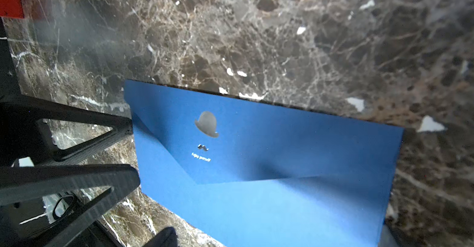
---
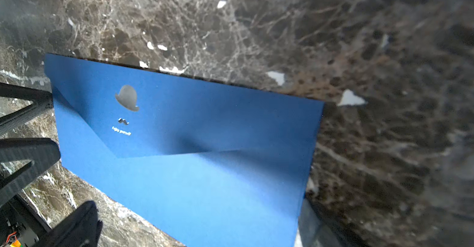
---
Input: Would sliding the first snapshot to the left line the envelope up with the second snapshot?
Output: yes
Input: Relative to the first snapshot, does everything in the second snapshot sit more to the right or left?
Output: left
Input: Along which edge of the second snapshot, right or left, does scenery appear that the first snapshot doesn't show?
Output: right
